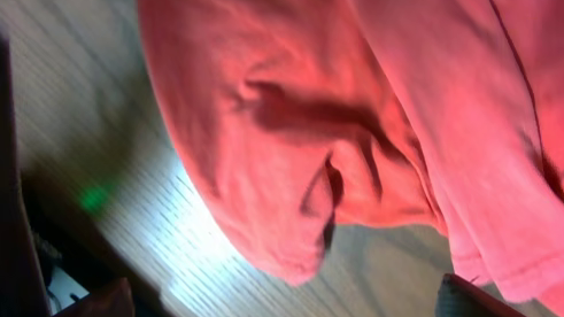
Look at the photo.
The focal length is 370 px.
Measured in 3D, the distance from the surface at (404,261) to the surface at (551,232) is eight centimetres.
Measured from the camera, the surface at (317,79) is twenty centimetres away.
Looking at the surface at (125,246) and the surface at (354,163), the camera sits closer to the surface at (354,163).
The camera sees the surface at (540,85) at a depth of seventeen centimetres.
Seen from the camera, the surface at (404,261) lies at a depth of twenty-three centimetres.
